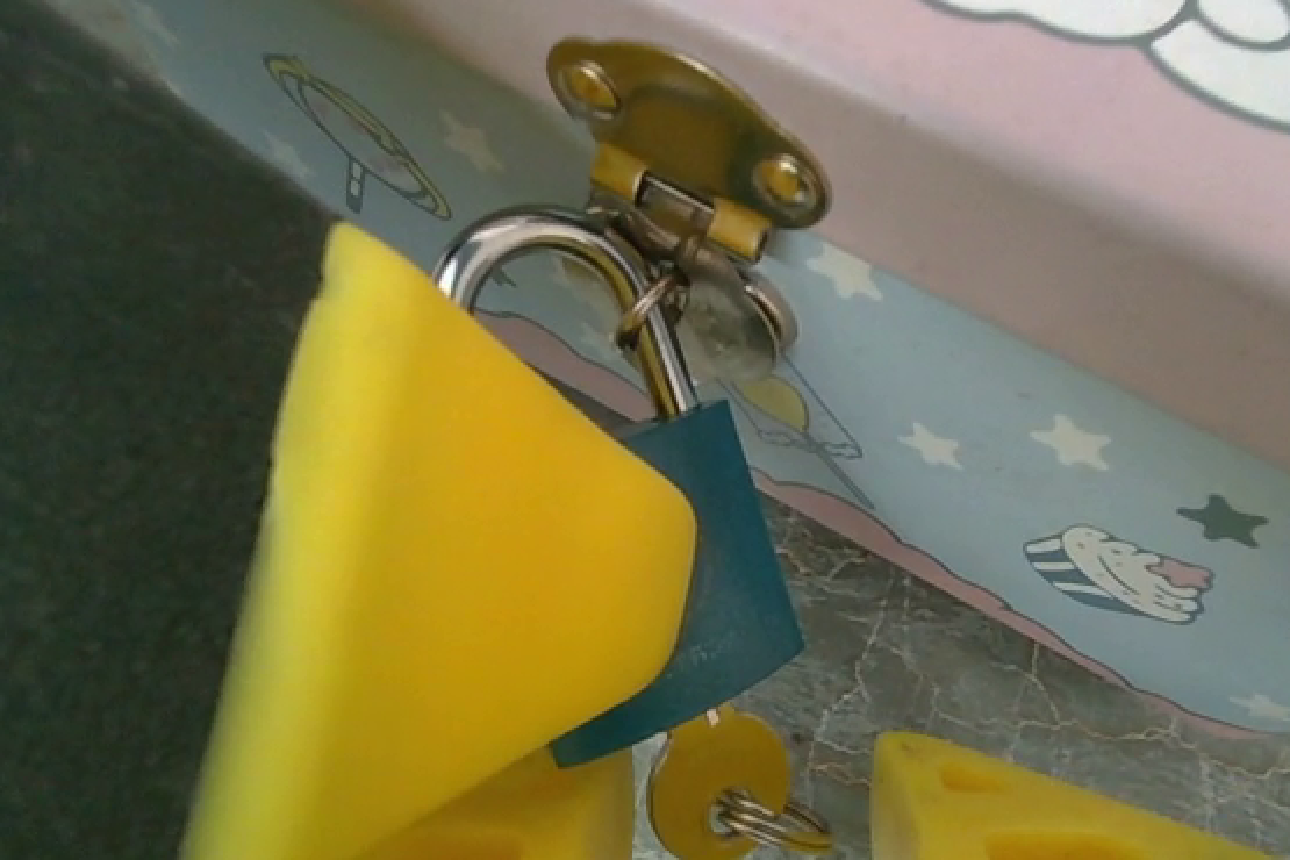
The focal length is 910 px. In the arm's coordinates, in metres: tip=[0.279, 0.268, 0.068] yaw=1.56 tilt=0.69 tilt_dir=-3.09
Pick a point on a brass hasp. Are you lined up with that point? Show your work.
Brass hasp: at (686, 126)
Going straight down, the gripper lands at: (759, 769)
Gap right in the picture: about -0.004 m
Gap up in the picture: about 0.051 m
Picture right, in the arm's axes = (cos(yaw), sin(yaw)) = (cos(1.56), sin(1.56)) = (0.011, 1.000)
Picture up, in the arm's axes = (-sin(yaw), cos(yaw)) = (-1.000, 0.011)
Move = gap right * picture right + gap up * picture up = -0.004 * (0.011, 1.000) + 0.051 * (-1.000, 0.011) = (-0.051, -0.003) m
New position = tip + move = (0.279, 0.268) + (-0.051, -0.003) = (0.228, 0.265) m
Length of the move = sqrt((-0.051)^2 + (-0.003)^2) = 0.051 m
Lined up (within 0.02 m)? 0.051 >= 0.02, so no
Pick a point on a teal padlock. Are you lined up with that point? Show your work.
Teal padlock: at (712, 582)
Going straight down, the gripper lands at: (759, 769)
Gap right in the picture: about -0.003 m
Gap up in the picture: about 0.018 m
Picture right, in the arm's axes = (cos(yaw), sin(yaw)) = (cos(1.56), sin(1.56)) = (0.011, 1.000)
Picture up, in the arm's axes = (-sin(yaw), cos(yaw)) = (-1.000, 0.011)
Move = gap right * picture right + gap up * picture up = -0.003 * (0.011, 1.000) + 0.018 * (-1.000, 0.011) = (-0.018, -0.003) m
New position = tip + move = (0.279, 0.268) + (-0.018, -0.003) = (0.261, 0.265) m
Length of the move = sqrt((-0.018)^2 + (-0.003)^2) = 0.018 m
Lined up (within 0.02 m)? 0.018 < 0.02, so yes
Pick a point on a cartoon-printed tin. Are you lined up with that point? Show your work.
Cartoon-printed tin: at (1116, 166)
Going straight down, the gripper lands at: (759, 769)
Gap right in the picture: about 0.025 m
Gap up in the picture: about 0.041 m
Picture right, in the arm's axes = (cos(yaw), sin(yaw)) = (cos(1.56), sin(1.56)) = (0.011, 1.000)
Picture up, in the arm's axes = (-sin(yaw), cos(yaw)) = (-1.000, 0.011)
Move = gap right * picture right + gap up * picture up = 0.025 * (0.011, 1.000) + 0.041 * (-1.000, 0.011) = (-0.041, 0.025) m
New position = tip + move = (0.279, 0.268) + (-0.041, 0.025) = (0.238, 0.293) m
Length of the move = sqrt((-0.041)^2 + 0.025^2) = 0.048 m
Lined up (within 0.02 m)? 0.048 >= 0.02, so no
